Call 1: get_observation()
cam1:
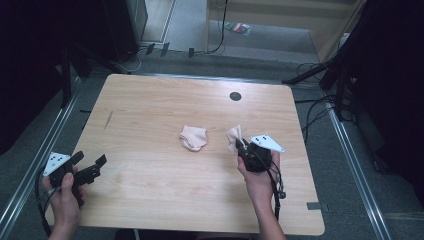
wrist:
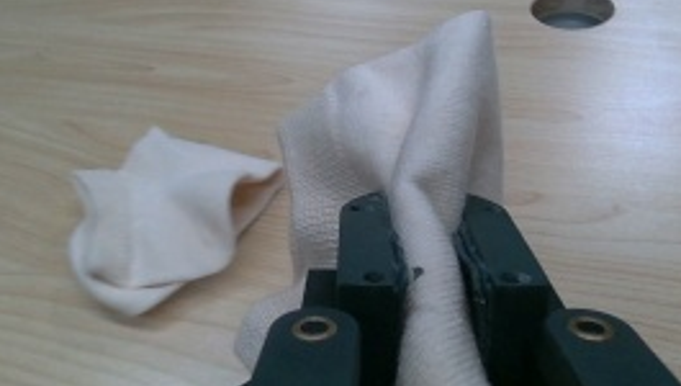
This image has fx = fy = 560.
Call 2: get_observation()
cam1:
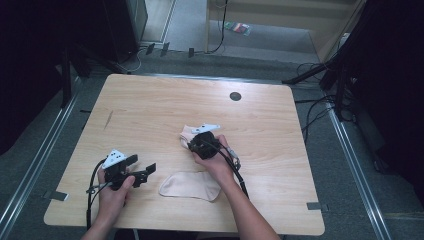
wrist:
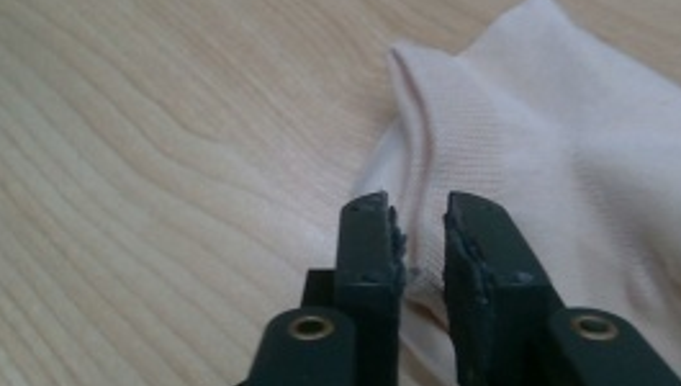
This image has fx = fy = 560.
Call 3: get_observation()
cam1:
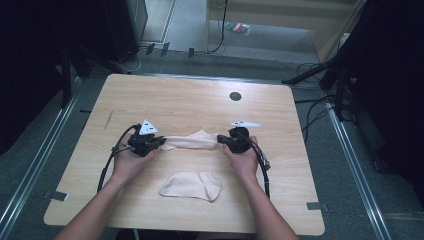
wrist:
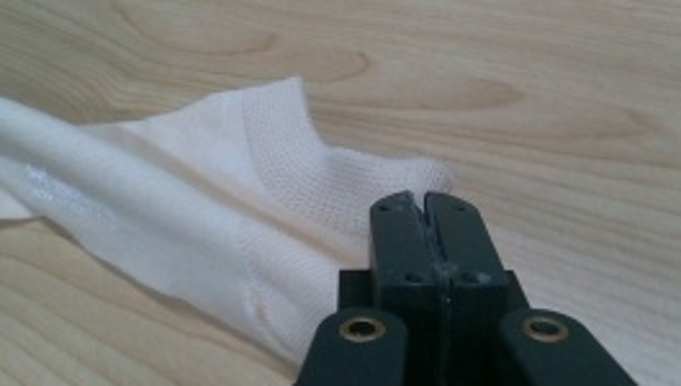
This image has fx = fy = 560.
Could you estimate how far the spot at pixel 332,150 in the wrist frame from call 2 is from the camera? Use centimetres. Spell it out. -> Sixteen centimetres.
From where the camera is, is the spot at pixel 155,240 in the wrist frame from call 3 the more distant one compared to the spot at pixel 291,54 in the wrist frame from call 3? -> No.
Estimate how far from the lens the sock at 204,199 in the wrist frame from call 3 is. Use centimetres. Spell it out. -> Fifteen centimetres.
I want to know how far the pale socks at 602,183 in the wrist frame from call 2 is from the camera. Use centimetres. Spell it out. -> Twelve centimetres.
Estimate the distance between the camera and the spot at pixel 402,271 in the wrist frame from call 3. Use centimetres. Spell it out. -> Eight centimetres.
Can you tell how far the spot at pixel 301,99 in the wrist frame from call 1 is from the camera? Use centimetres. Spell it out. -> Thirty-two centimetres.
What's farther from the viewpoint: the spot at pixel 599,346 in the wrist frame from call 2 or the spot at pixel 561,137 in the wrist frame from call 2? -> The spot at pixel 561,137 in the wrist frame from call 2.
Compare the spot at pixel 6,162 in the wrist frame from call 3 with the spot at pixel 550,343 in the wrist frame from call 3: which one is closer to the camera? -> The spot at pixel 550,343 in the wrist frame from call 3.
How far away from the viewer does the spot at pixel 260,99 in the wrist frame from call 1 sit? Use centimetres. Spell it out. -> Thirty-three centimetres.
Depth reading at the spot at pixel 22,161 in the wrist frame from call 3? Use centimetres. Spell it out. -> Nineteen centimetres.
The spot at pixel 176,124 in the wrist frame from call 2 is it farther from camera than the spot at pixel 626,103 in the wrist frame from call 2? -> Yes.
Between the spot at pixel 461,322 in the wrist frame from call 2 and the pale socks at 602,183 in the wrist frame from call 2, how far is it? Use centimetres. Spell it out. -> Six centimetres.
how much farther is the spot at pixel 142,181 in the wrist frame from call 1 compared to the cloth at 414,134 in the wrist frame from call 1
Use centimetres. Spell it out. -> Seventeen centimetres.
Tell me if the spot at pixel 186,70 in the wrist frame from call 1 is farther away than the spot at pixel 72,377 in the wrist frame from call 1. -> Yes.
